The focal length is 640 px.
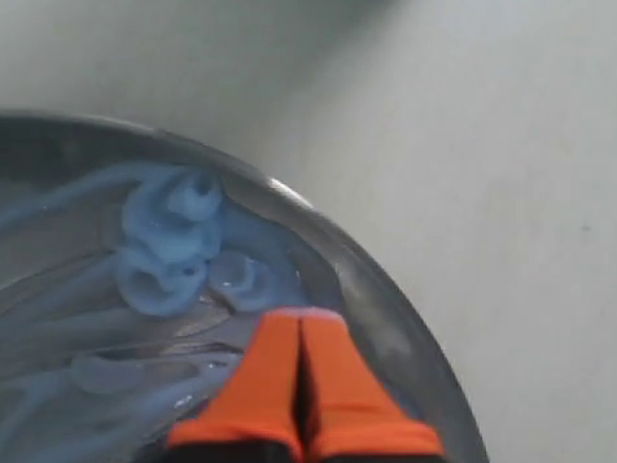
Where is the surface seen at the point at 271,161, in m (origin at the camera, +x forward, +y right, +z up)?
(0.204, -0.012, 0.023)

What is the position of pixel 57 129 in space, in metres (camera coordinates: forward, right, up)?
(0.177, -0.070, 0.029)

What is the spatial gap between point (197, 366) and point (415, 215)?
0.09 meters

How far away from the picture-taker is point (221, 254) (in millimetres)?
192

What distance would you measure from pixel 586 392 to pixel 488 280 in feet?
0.17

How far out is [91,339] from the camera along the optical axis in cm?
18.1

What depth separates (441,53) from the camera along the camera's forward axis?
22.5cm

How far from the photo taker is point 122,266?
0.18 m

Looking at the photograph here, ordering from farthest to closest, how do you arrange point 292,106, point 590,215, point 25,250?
1. point 590,215
2. point 292,106
3. point 25,250

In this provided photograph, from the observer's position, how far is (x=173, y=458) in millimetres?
72

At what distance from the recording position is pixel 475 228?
222 mm

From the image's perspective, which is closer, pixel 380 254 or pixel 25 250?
pixel 25 250

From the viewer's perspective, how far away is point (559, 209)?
9.14 inches

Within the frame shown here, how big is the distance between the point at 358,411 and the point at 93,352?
117mm

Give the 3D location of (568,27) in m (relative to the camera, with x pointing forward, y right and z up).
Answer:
(0.241, 0.098, 0.077)

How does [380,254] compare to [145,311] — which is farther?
[380,254]

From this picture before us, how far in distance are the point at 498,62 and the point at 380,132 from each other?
5.5 centimetres

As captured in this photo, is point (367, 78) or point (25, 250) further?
point (367, 78)

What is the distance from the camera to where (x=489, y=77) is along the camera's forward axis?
0.752ft

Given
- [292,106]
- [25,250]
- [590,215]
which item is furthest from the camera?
[590,215]

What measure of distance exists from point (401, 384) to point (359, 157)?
74 millimetres

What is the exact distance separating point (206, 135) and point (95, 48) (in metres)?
0.04

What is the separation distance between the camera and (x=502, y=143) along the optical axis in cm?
22.8
